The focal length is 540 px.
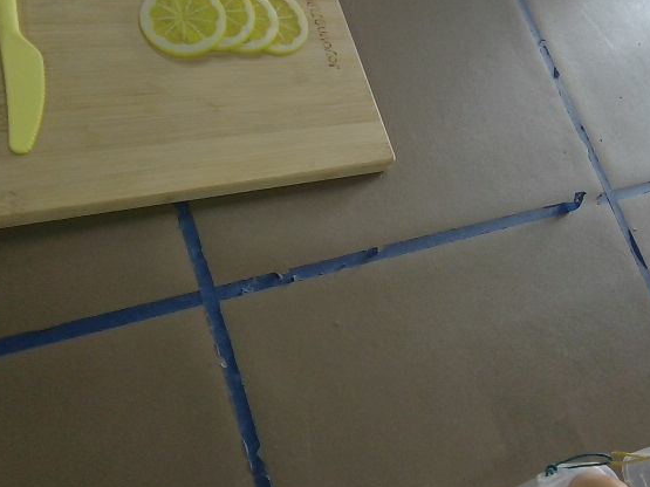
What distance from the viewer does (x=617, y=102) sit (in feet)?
1.881

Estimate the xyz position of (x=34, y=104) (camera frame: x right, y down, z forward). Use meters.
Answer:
(-0.182, -0.087, 0.346)

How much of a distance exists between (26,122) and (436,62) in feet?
1.112

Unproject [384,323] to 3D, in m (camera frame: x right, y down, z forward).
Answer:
(0.044, 0.058, 0.396)

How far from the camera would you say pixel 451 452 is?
1.253 feet

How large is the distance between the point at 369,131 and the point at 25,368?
28.2 centimetres

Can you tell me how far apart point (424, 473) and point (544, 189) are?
0.903 ft

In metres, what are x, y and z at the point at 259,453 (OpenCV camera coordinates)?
(-0.040, 0.130, 0.339)

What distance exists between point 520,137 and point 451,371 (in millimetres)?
238

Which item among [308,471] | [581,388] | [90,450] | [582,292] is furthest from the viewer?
[582,292]

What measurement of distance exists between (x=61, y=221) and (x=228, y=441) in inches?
6.71

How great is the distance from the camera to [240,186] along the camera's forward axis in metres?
0.380

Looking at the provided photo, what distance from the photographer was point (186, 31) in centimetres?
39.4

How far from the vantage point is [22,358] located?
31.3 cm

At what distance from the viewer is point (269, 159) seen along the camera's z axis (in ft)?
1.278

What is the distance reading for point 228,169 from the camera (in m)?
0.376

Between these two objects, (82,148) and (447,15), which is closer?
(82,148)

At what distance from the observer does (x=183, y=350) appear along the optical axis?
0.343m

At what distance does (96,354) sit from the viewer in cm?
32.6

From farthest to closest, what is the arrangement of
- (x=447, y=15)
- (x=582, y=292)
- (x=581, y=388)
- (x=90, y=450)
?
1. (x=447, y=15)
2. (x=582, y=292)
3. (x=581, y=388)
4. (x=90, y=450)

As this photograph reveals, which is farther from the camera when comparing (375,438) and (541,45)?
(541,45)

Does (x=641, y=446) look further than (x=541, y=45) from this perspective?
No

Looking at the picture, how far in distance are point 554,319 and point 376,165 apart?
198 mm
